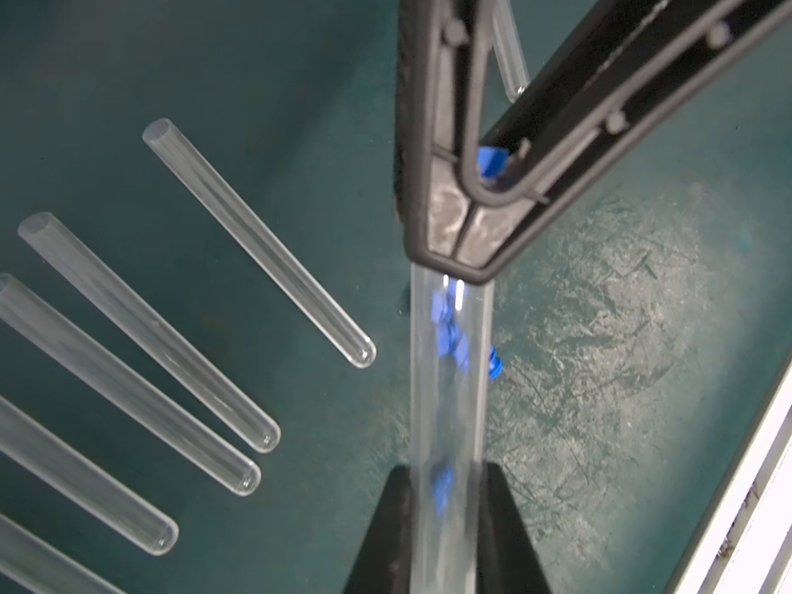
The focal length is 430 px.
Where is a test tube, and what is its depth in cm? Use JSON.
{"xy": [169, 143], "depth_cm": 21.5}
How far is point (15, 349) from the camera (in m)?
0.202
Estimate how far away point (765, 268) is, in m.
0.242
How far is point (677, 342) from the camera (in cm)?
23.4
